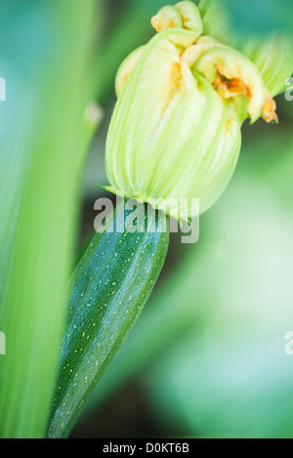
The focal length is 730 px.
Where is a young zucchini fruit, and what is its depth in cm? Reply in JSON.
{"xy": [104, 306], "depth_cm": 33.0}
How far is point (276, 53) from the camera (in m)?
0.31
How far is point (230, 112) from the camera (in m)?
0.32
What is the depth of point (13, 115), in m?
0.36
